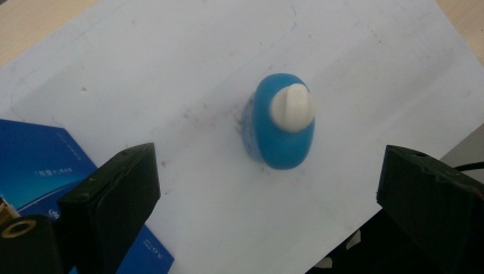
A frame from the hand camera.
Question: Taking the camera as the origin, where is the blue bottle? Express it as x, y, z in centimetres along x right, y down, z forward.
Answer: 2.7, -1.4, 17.8

